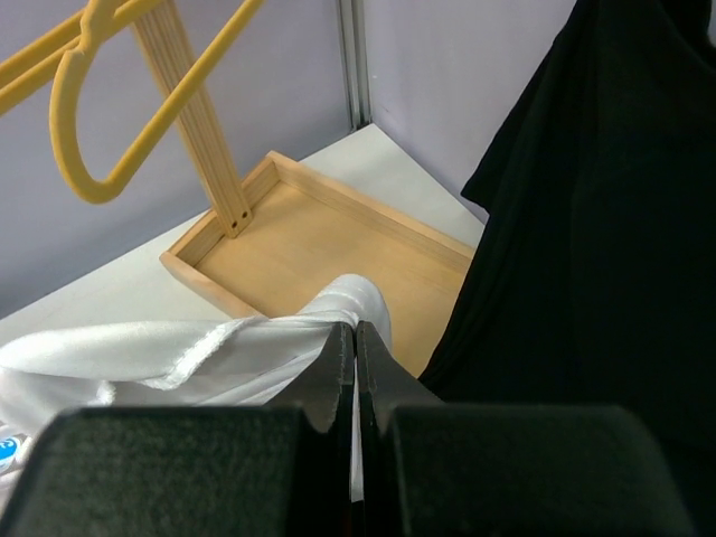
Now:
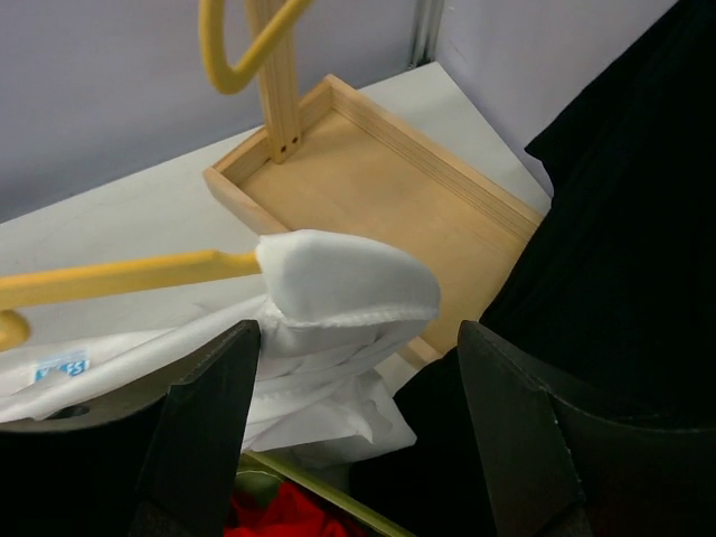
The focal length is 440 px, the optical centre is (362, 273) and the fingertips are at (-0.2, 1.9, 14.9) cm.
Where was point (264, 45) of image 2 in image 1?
[133, 155]
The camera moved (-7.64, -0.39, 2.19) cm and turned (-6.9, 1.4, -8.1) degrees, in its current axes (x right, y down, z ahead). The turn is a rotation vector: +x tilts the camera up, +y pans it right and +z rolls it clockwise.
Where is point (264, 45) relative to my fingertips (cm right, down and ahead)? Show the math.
In image 1: (133, 155)
Lens distortion: small
With the camera's turn undone = (133, 155) rotated by (6.9, -1.4, 8.1) degrees = (132, 60)
Disparity in x = 132 - 264 = -132 px
Pixels from centre = 132 - 362 = -230 px
Depth = (focal length * move right - pixels from centre * move ahead) / disparity = (440 * (-7.64) - (-230) * 2.19) / (-132) = (-3361.6 - (-503.7)) / (-132) = -2857.9 / (-132) = 21.7 cm
Right of the camera: about -4.9 cm
Down from the camera: about -11.4 cm
Offset = (right, down, depth) - fingertips = (-4.9, -11.4, 21.7) - (-0.2, 1.9, 14.9) = (-4.7, -13.3, 6.8) cm
Between the fingers? no
